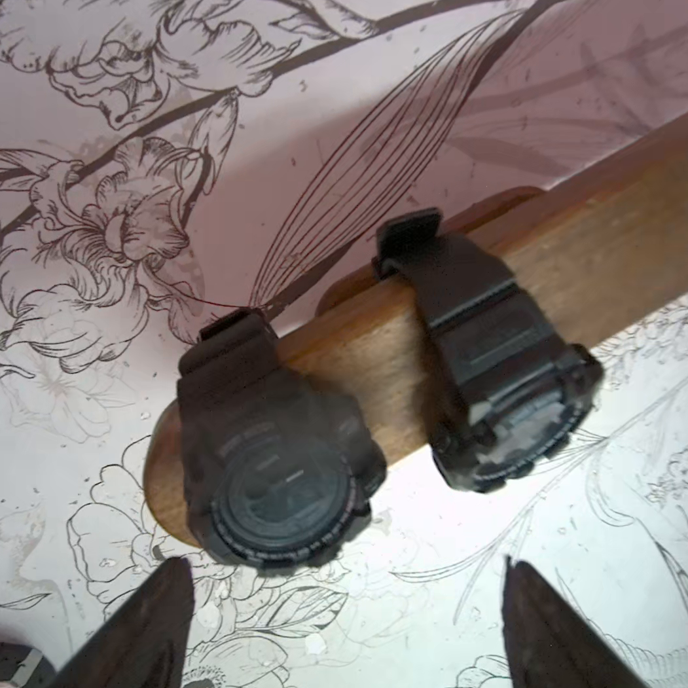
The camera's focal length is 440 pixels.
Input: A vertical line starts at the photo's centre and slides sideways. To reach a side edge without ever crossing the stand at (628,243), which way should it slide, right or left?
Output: left
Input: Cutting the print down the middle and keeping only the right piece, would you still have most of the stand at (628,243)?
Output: yes
